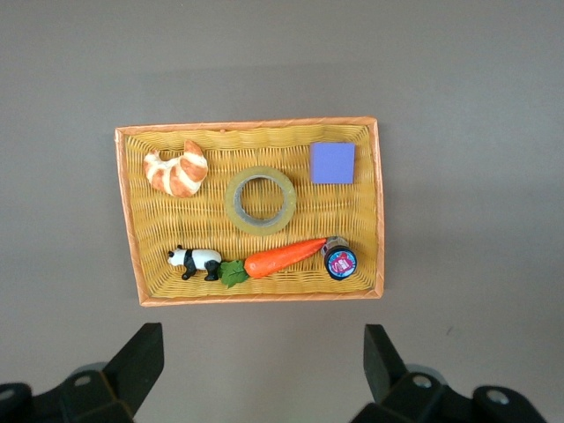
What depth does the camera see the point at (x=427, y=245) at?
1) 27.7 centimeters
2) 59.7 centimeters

2

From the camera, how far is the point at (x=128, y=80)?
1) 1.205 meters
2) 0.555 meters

2

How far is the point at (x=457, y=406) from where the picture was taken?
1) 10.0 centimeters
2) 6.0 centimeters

1

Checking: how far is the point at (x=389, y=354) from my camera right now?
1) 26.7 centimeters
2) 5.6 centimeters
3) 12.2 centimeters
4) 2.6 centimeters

3

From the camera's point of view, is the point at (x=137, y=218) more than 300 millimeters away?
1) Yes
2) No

1

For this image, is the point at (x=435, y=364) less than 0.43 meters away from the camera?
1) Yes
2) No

2

